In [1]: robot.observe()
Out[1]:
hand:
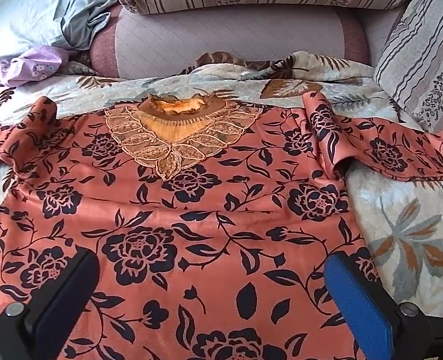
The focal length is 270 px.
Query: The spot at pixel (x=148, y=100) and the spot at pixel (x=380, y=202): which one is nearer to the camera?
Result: spot at pixel (x=380, y=202)
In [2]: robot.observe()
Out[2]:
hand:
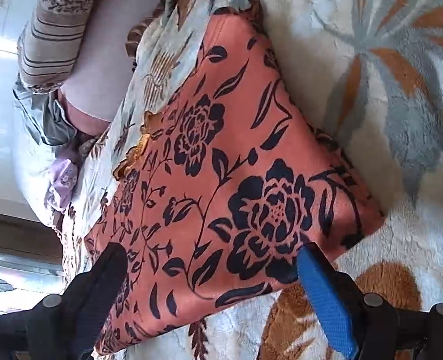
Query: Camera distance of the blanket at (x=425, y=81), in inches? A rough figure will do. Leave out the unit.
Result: 4
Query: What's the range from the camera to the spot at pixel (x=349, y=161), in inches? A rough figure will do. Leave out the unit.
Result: 5
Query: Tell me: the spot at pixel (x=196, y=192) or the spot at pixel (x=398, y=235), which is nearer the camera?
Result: spot at pixel (x=398, y=235)
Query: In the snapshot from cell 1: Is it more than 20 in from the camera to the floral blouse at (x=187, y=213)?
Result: No.
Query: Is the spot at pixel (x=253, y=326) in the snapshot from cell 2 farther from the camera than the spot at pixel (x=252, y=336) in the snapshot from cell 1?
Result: No.
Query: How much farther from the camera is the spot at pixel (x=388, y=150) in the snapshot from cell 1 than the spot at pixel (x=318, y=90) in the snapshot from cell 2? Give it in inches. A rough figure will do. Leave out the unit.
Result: 9
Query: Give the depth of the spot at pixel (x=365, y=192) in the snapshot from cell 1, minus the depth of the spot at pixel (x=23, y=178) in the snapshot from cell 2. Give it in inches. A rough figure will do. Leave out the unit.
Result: -24
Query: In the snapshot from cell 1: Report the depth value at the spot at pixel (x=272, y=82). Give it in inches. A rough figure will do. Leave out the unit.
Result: 23
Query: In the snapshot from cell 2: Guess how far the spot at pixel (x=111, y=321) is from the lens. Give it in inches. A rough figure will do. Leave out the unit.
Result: 12
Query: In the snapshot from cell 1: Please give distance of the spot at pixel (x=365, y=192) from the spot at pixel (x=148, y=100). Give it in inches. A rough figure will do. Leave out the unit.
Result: 16
